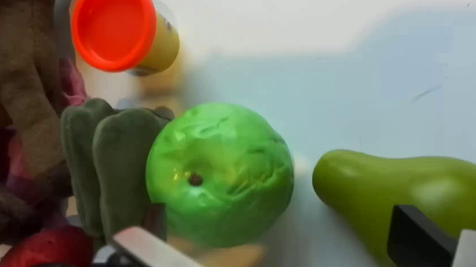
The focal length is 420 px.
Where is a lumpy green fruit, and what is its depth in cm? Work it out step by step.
Position in the image: (220, 176)
Edge pixels: (183, 113), (257, 236)
Size in the image = sqrt((257 - 183)^2 + (236 - 113)^2) = 144 px
Actual size ≈ 7.4 cm
Depth = focal length * actual size / size in the image = 420 * 7.4 / 144 = 21.6 cm
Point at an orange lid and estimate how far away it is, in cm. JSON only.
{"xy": [114, 12], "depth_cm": 23.6}
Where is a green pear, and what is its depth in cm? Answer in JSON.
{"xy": [364, 182], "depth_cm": 20.4}
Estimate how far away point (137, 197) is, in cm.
23.1
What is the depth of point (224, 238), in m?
0.21
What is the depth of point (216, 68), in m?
0.27
